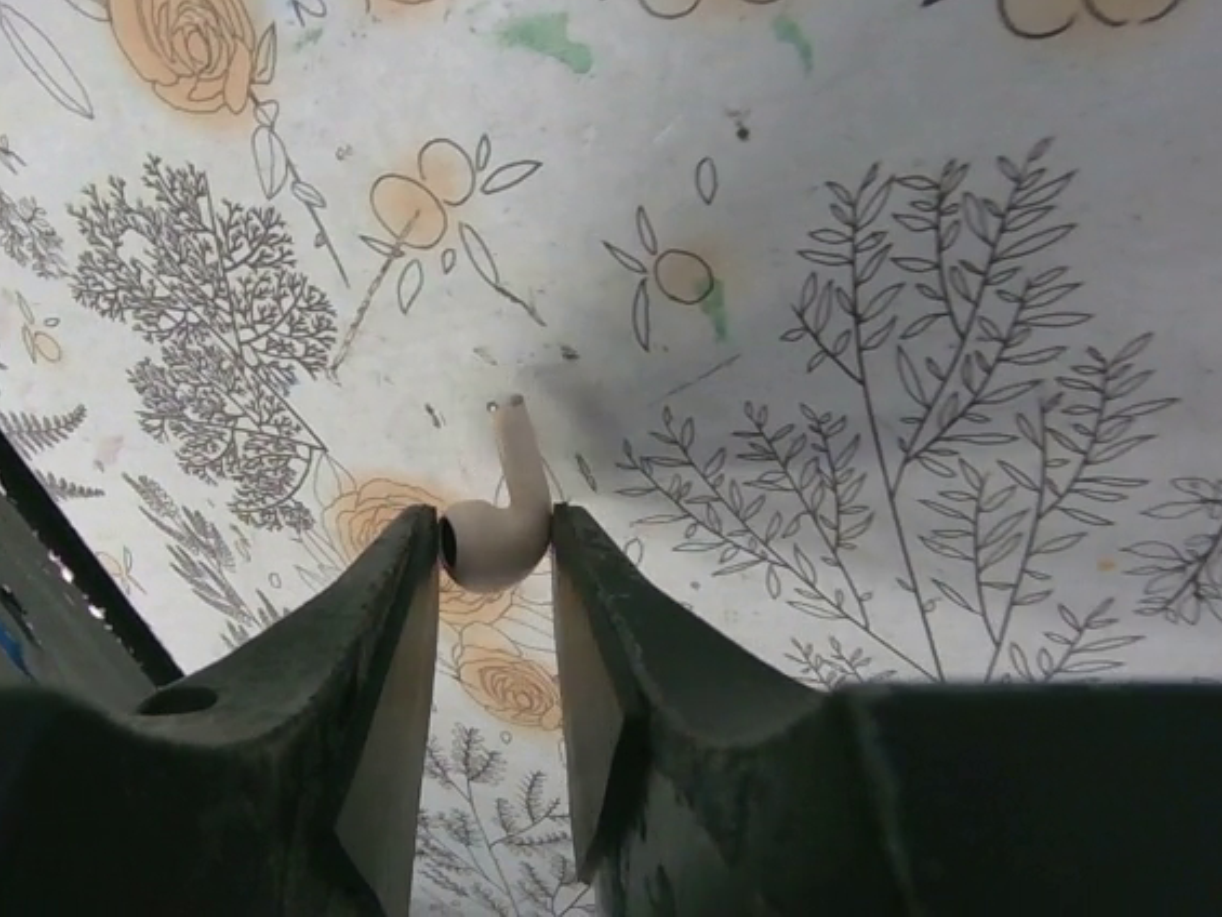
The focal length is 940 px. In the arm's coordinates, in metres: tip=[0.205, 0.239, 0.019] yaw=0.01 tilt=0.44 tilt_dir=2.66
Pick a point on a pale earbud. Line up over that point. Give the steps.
Pale earbud: pixel (494, 537)
Where the gripper would land: (494, 523)
Error right in the image ≈ 0.000 m
Error up in the image ≈ -0.002 m
Image right, in the arm's axes = (cos(yaw), sin(yaw)) = (cos(0.01), sin(0.01)) = (1.000, 0.010)
Image up, in the arm's axes = (-sin(yaw), cos(yaw)) = (-0.010, 1.000)
Move = error right × image right + error up × image up = 0.000 × (1.000, 0.010) + (-0.002) × (-0.010, 1.000) = (0.000, -0.002) m
Target = tip + move = (0.205, 0.239) + (0.000, -0.002) = (0.205, 0.237) m
Distance to move = √(0.000² + (-0.002)²) = 0.002 m
Lined up to begin with (within 0.02 m)? 0.002 < 0.02, so yes
